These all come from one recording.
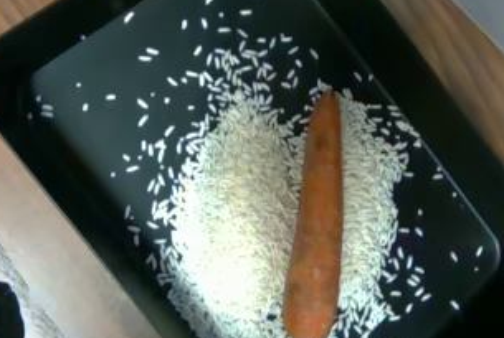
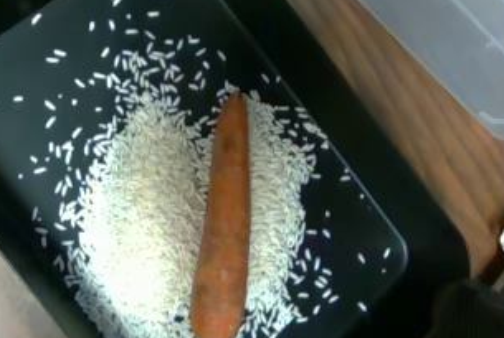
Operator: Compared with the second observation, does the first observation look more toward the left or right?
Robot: left
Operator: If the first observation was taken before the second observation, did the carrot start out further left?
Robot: no
